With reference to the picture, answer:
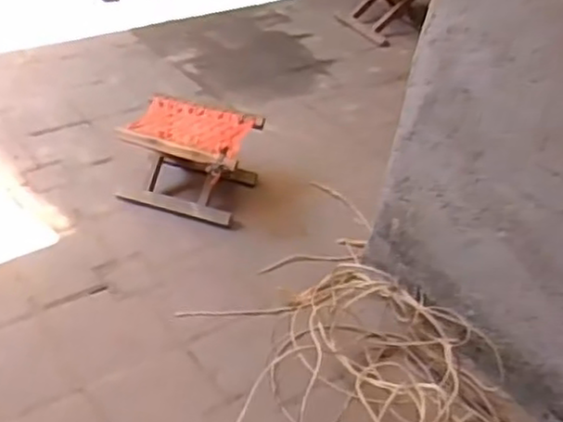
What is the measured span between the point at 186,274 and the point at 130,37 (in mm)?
1418

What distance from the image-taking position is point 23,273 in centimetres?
136.6

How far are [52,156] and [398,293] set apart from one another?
37.55 inches

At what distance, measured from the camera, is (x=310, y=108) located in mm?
2222

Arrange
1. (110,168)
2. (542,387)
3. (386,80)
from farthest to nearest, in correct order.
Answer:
1. (386,80)
2. (110,168)
3. (542,387)

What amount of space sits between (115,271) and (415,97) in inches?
26.76

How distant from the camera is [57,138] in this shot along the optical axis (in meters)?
1.811

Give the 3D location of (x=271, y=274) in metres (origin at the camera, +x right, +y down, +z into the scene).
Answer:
(-0.027, 0.133, 1.461)

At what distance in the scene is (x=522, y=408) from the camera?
1.295 m

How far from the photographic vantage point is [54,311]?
1.304 metres

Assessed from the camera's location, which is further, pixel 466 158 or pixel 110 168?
pixel 110 168

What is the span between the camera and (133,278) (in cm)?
139.6

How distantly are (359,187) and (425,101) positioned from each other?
0.611 metres

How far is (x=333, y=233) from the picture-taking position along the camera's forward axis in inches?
65.45

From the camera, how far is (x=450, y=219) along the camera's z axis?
129.3cm

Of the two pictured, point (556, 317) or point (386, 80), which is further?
point (386, 80)

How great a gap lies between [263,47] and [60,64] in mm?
741

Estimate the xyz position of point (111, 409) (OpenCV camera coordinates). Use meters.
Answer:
(-0.287, 0.336, 1.124)

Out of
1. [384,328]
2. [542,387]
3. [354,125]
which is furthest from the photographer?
[354,125]

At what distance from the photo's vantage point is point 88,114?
6.278 ft

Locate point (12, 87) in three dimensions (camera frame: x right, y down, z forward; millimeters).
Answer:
(-845, -390, 2045)

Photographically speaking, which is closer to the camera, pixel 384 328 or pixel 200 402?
pixel 200 402

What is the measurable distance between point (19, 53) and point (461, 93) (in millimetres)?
1695
